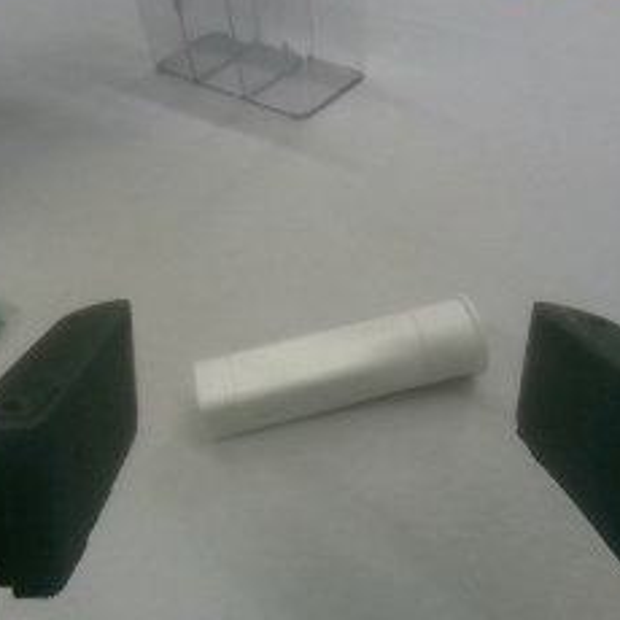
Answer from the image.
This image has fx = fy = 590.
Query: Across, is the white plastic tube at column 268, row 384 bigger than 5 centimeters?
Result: no
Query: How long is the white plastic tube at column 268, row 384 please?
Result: I make the white plastic tube at column 268, row 384 about 8.7 centimeters.
